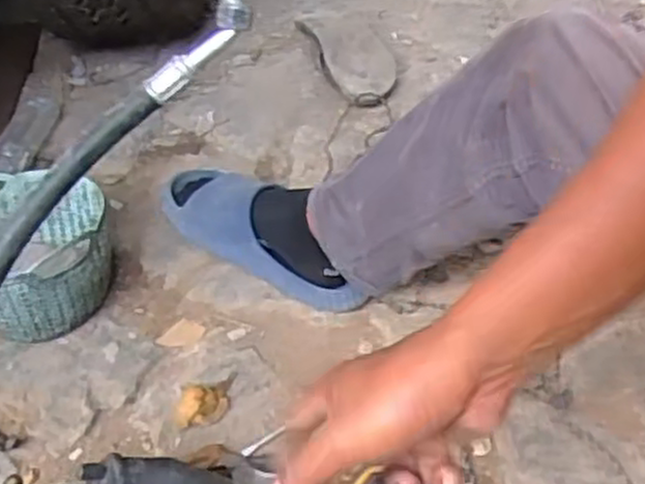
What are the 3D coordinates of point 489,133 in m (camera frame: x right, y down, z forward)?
(0.130, -0.086, 0.612)

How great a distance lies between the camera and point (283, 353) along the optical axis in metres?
0.922

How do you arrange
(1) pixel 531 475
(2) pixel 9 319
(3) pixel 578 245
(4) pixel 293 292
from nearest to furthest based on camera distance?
1. (3) pixel 578 245
2. (1) pixel 531 475
3. (2) pixel 9 319
4. (4) pixel 293 292

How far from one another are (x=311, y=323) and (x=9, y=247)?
0.410 m

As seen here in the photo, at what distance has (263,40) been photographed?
130.3cm

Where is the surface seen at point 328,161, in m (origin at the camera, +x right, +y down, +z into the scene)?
(0.009, -0.113, 1.093)

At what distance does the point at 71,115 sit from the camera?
117.1cm

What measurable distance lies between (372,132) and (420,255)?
0.402m

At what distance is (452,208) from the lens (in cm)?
68.9

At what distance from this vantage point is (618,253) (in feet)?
1.239

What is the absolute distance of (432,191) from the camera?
28.16 inches

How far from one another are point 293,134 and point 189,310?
309 mm

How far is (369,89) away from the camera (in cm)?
114.2

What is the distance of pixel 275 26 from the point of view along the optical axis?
1.328m

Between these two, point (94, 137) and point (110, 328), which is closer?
point (94, 137)

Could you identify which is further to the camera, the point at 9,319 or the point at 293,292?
the point at 293,292

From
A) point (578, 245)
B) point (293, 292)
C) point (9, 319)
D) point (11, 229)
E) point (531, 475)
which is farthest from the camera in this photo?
point (293, 292)

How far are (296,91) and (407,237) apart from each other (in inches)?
19.90

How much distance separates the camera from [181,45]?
1280 millimetres

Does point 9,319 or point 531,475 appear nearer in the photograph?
point 531,475

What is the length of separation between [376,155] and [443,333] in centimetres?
39.1

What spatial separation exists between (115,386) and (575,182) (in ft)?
2.111

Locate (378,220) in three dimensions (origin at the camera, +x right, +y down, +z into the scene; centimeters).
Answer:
(5.6, -2.3, 79.0)
